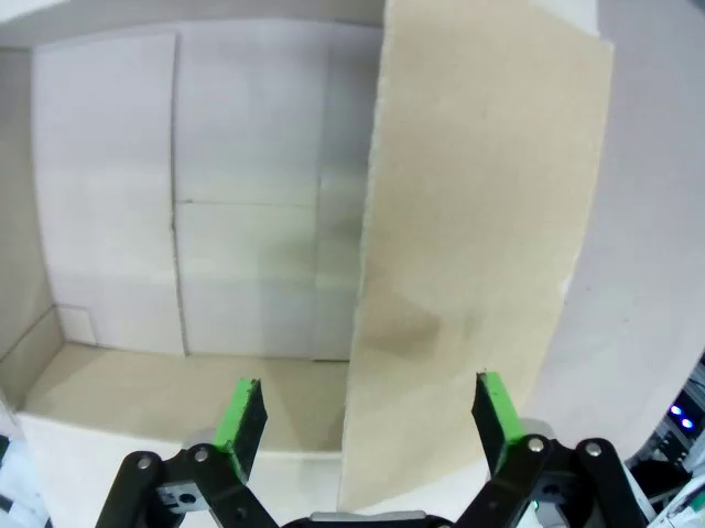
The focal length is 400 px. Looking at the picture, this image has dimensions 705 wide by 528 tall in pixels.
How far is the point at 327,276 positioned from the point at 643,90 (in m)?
0.304

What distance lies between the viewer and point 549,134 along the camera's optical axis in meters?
0.139

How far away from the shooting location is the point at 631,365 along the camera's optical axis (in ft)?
1.215

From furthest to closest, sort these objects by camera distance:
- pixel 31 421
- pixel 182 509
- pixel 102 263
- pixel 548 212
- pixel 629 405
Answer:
pixel 629 405
pixel 102 263
pixel 31 421
pixel 548 212
pixel 182 509

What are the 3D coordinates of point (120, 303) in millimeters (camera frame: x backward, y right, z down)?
(-275, -182, 23)

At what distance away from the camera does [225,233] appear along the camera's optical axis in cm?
26.2

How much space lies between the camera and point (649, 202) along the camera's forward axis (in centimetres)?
28.6

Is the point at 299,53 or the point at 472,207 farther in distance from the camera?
the point at 299,53

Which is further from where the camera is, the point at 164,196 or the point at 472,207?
the point at 164,196

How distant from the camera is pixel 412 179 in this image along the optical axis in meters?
0.123

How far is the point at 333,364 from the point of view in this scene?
310mm

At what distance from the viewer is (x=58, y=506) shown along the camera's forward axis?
21.8cm

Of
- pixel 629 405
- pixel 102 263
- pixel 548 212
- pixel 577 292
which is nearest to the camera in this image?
pixel 548 212

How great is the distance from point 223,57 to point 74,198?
14.8cm

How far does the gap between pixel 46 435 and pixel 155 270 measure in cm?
15.0

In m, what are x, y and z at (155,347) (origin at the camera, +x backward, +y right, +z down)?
(-0.294, -0.160, 0.060)

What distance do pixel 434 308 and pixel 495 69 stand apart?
9.1 cm

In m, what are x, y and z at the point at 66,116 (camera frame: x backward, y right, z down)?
(-0.213, -0.201, -0.110)

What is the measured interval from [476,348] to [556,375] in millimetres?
247

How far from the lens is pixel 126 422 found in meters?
0.225

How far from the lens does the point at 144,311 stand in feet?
0.921

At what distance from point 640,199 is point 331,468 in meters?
0.330

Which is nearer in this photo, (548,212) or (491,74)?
(491,74)
